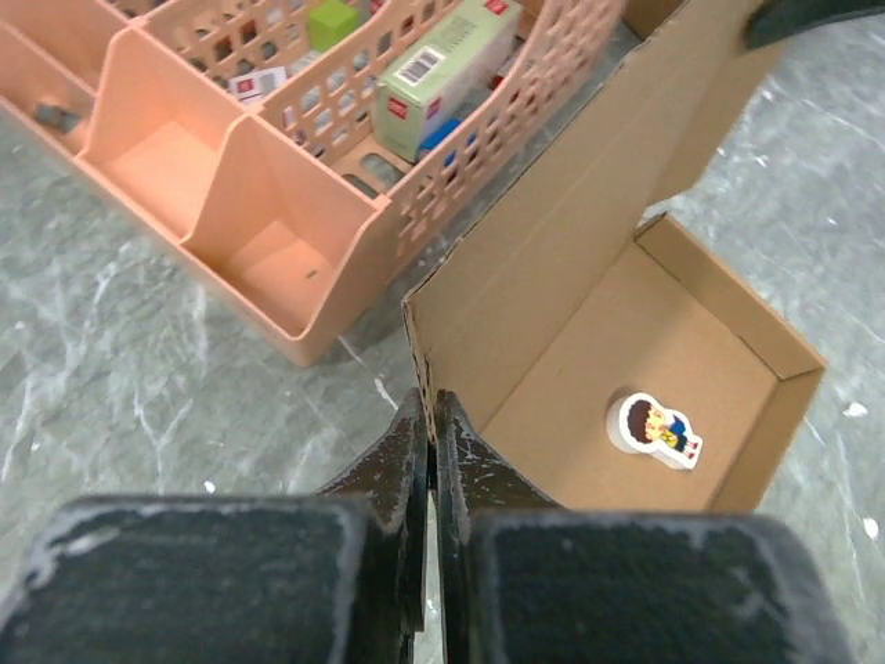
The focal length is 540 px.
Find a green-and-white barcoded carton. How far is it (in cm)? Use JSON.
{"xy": [462, 51], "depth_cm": 32.7}
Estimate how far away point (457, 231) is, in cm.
35.0
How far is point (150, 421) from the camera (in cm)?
28.2
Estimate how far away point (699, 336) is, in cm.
33.4
